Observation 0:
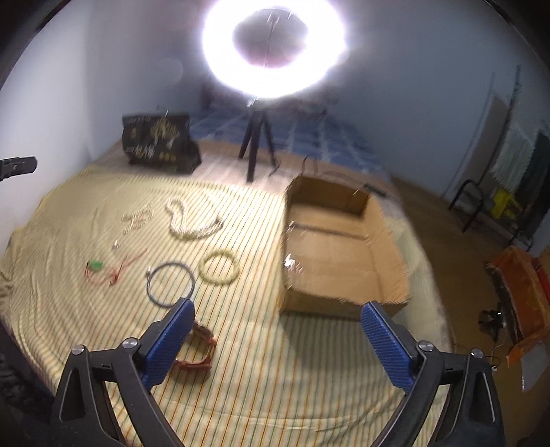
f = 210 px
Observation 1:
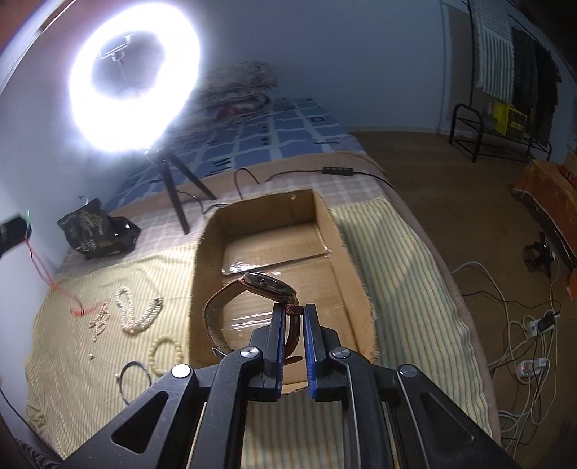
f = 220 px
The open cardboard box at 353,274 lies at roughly 0.223 m from the camera.
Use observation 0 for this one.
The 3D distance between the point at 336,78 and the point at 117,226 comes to 1.673 m.
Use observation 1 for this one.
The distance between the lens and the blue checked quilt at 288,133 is 0.749 m.
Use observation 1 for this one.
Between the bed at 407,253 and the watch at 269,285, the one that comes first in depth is the watch.
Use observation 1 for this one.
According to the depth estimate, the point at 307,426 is 0.173 m from the camera.
